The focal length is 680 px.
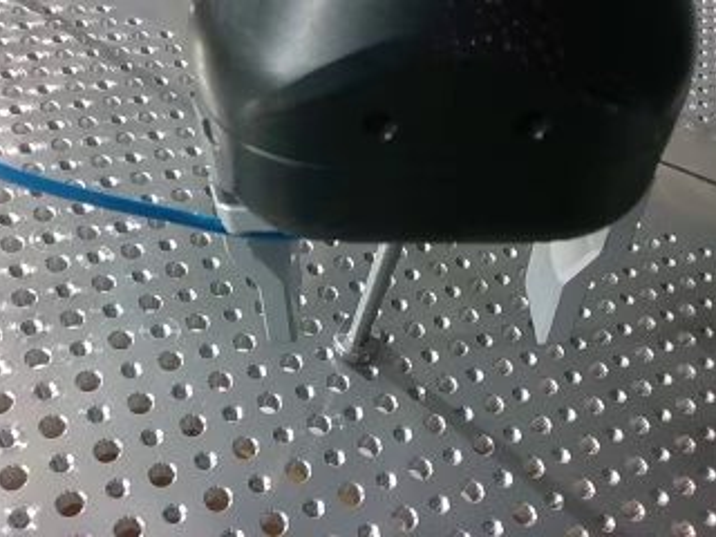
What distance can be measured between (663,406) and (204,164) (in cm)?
23.2

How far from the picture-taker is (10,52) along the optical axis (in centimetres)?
34.9

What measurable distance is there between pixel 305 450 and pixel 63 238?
13.1 centimetres

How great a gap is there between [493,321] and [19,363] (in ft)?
0.61

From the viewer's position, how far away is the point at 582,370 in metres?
0.29

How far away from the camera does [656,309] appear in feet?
1.07

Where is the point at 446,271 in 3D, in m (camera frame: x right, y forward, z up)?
(0.041, 0.312, -0.002)

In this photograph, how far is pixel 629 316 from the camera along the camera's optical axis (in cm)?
32.0

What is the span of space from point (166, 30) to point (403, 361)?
0.810 ft

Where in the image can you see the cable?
(52, 184)

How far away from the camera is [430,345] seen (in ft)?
0.92

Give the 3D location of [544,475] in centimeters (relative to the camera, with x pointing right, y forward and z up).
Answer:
(6.9, 25.0, -7.7)

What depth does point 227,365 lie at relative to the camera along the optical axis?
25.3 centimetres

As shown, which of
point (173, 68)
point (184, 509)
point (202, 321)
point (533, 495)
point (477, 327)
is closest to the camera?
point (184, 509)

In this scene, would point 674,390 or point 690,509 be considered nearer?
point 690,509

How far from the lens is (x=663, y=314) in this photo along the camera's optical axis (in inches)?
12.81

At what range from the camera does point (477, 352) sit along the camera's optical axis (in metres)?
0.28

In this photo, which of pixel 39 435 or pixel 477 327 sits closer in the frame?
pixel 39 435

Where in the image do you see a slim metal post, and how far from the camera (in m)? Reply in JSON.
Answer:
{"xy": [370, 298], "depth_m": 0.247}
